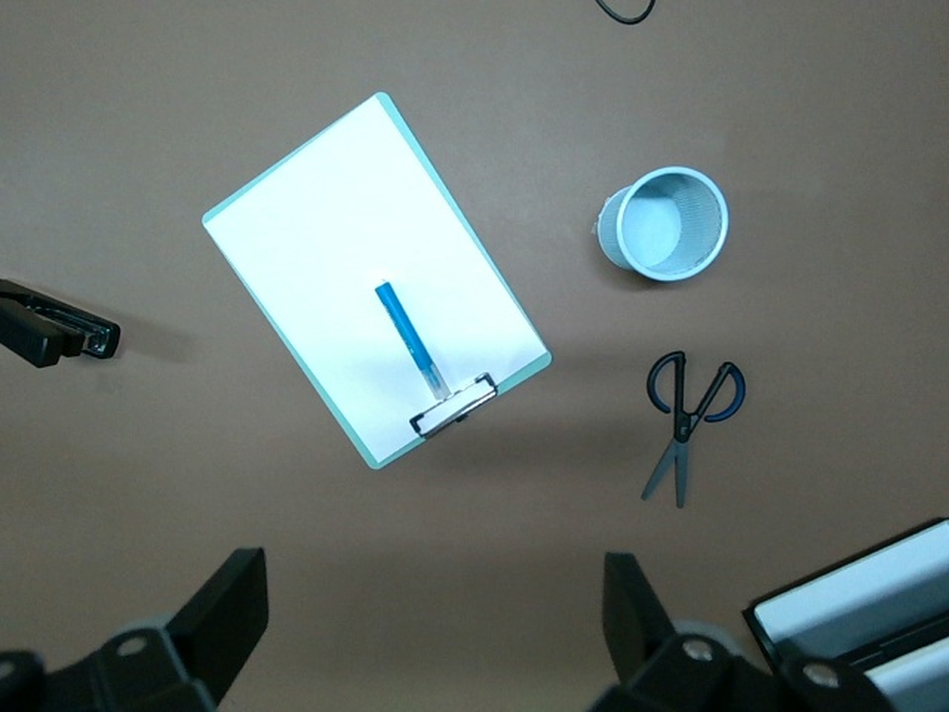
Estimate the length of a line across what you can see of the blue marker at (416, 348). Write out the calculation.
True size: about 13.2 cm
Opposite edges: (380, 284), (445, 399)
Apparent size = sqrt((445 - 380)^2 + (399 - 284)^2) = 132 px
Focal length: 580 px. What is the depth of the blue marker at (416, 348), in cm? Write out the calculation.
Depth = focal length * true size / apparent size = 580 * 13.2 / 132 = 58.0 cm
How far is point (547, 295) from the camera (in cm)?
56.9
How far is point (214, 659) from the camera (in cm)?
11.9
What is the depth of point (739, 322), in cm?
56.7
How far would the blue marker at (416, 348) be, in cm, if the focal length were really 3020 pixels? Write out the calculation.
Depth = focal length * true size / apparent size = 3020 * 13.2 / 132 = 302.0 cm
